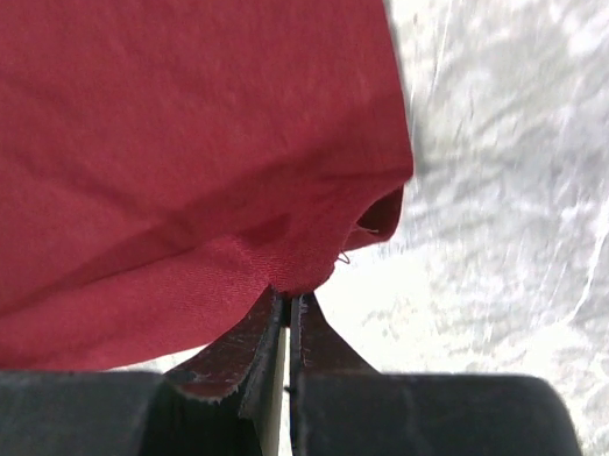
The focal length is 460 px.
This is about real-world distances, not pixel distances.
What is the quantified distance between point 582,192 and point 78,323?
0.987 ft

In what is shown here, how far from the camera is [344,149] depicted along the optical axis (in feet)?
0.720

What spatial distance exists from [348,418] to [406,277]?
206 mm

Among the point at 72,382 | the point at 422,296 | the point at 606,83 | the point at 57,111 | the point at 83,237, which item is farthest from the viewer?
the point at 83,237

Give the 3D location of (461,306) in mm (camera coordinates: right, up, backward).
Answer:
(79, -39, -228)

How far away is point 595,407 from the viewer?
8.92 inches

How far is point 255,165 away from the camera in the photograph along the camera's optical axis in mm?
234

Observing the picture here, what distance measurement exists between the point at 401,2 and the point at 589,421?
22.4 centimetres

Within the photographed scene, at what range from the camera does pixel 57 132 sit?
0.260 metres

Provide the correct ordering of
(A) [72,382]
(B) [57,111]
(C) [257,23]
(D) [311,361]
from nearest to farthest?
(A) [72,382] → (D) [311,361] → (C) [257,23] → (B) [57,111]

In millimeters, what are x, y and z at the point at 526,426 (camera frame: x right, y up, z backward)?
(15, -14, -31)

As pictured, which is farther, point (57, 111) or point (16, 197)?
point (16, 197)

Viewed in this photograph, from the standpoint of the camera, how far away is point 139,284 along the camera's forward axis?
278 millimetres

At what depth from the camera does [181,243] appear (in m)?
0.264

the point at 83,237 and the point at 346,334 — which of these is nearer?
the point at 346,334

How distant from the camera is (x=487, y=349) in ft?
0.761

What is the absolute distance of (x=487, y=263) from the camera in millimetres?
217

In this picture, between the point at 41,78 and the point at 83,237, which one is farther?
the point at 83,237

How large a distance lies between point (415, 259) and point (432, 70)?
8.9cm

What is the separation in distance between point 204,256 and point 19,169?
0.425ft

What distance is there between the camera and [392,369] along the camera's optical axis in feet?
0.826

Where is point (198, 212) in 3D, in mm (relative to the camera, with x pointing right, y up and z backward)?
(-59, 9, -254)

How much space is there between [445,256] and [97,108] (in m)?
0.199
